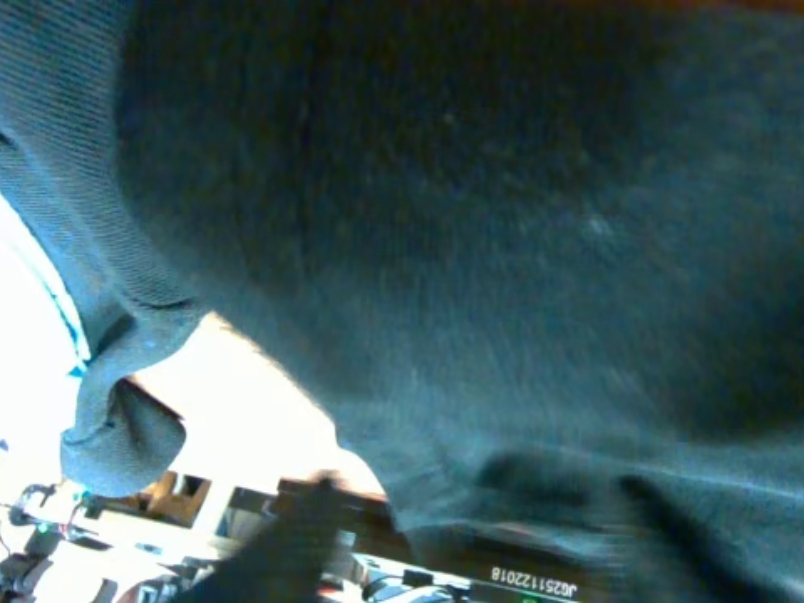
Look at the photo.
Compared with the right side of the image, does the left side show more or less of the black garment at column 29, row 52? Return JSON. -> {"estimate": "more"}
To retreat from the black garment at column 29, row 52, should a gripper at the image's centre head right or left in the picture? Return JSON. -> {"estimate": "right"}
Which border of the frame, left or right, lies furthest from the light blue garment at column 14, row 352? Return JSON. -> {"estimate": "right"}
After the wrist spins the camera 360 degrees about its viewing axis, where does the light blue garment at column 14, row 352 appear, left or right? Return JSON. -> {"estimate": "left"}
